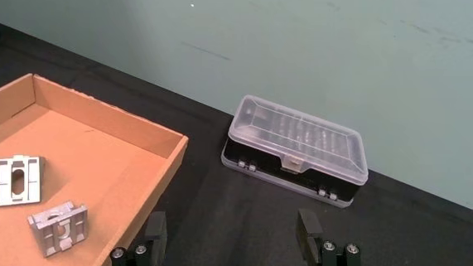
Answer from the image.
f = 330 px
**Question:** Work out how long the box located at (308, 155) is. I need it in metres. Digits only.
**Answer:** 0.152

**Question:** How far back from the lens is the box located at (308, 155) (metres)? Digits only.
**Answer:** 0.350

